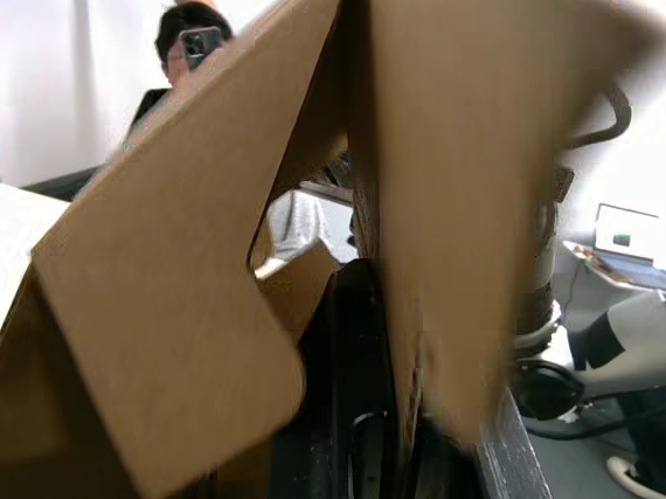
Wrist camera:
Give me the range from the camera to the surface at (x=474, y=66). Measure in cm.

5.0 centimetres

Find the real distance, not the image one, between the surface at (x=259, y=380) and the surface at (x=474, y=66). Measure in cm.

4.6 centimetres

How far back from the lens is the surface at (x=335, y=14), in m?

0.057 metres

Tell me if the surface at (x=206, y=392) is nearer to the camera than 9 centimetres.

Yes

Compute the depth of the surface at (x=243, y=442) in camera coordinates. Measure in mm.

63 millimetres

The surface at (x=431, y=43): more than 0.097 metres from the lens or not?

No

